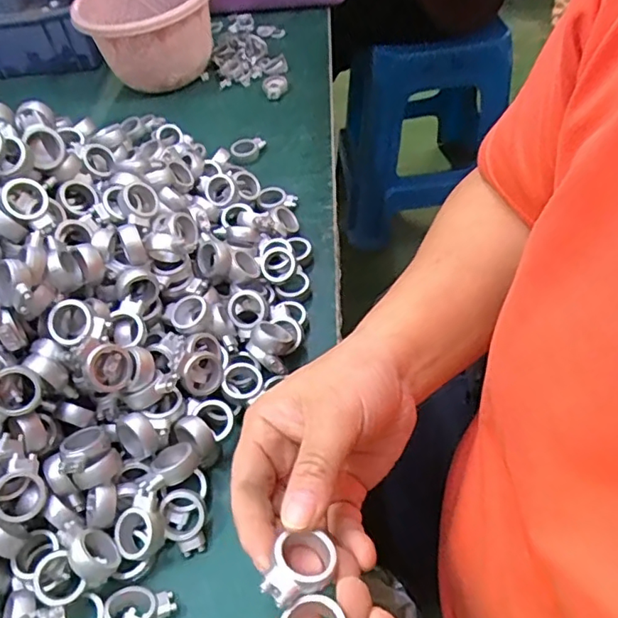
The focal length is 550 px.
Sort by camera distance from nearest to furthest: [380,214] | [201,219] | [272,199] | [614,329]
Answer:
[614,329]
[201,219]
[272,199]
[380,214]

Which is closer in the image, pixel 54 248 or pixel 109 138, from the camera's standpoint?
pixel 54 248

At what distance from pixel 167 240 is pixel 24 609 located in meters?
0.214

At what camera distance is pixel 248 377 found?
1.148 ft

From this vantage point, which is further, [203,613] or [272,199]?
[272,199]

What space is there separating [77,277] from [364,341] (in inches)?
6.84

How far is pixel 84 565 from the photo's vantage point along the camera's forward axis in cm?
26.2

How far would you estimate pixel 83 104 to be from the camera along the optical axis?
0.633 m

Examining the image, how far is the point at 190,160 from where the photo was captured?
0.439 metres

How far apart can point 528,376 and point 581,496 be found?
55mm

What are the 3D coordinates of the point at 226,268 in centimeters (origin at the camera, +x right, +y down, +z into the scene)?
(-5.6, -2.7, 36.9)

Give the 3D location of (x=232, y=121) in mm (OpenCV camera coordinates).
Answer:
(-74, -181, 535)

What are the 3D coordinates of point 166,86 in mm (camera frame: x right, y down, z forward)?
(-147, -229, 567)

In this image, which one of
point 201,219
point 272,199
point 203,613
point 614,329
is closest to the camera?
point 614,329

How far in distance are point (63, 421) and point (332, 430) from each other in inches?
6.47

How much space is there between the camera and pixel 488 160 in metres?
0.335

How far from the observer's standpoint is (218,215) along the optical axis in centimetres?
42.9

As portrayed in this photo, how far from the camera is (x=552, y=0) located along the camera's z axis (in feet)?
5.522

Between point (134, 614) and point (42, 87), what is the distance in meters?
0.591

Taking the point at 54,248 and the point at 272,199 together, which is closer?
the point at 54,248

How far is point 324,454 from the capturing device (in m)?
0.237

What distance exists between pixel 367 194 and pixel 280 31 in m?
0.576

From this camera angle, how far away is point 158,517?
0.282 m
